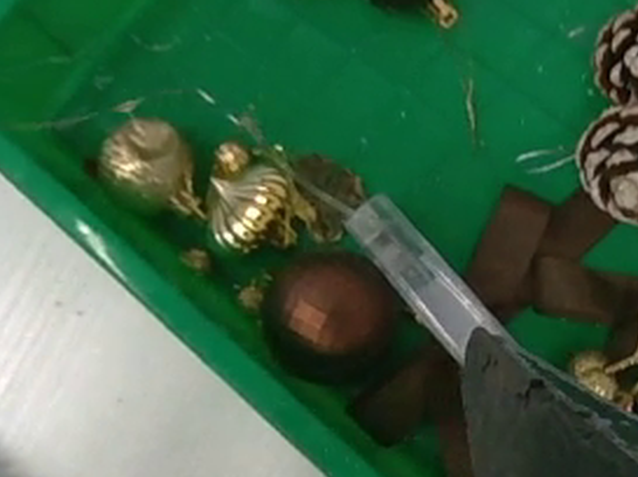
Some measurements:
- How wide does the dull brown ball at <328, 316> measure? Measure in inches. Digits only.
= 1.8
